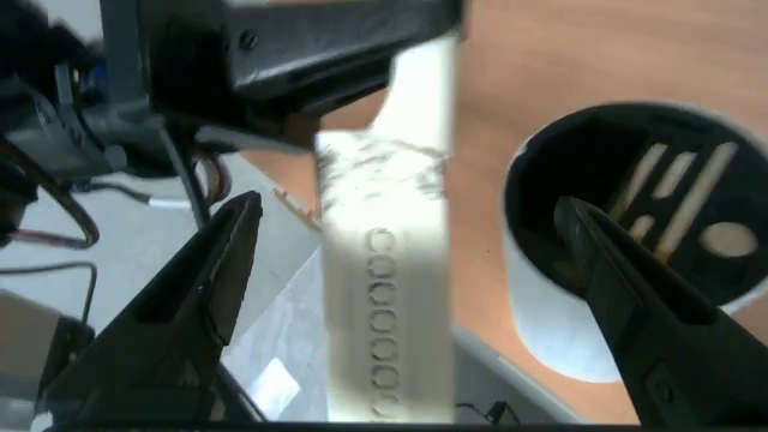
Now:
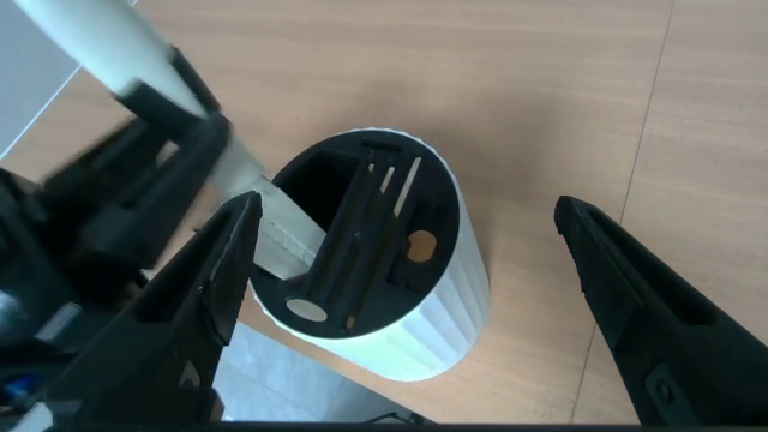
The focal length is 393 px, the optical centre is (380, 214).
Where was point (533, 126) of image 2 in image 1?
out of view
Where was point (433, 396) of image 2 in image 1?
[604, 403]
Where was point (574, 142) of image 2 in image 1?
out of view
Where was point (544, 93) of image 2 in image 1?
out of view
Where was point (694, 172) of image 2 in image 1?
out of view
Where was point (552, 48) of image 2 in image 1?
out of view
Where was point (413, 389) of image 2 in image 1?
[580, 389]
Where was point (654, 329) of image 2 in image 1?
on the gripper
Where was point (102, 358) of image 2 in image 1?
on the gripper
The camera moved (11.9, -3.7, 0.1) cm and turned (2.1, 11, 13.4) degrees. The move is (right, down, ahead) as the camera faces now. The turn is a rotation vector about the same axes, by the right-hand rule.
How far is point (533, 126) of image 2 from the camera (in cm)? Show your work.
Same point in image 1: out of view, so can't triangulate
Depth by eye ~ 49.0 cm
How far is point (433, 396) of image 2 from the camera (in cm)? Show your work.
Same point in image 1: (604, 403)
Lens distortion: small
Corrected for the turn = (604, 403) rotated by (-2.1, -11, -13.4) degrees = (551, 358)
Disparity in x = 551 - 433 = 118 px
Pixels from centre = 551 - 380 = 171 px
Depth = (focal length * move right - pixels from centre * move ahead) / disparity = (393 * 11.9 - 171 * 0.1) / 118 = (4676.7 - 17.1) / 118 = 4659.6 / 118 = 39.5 cm
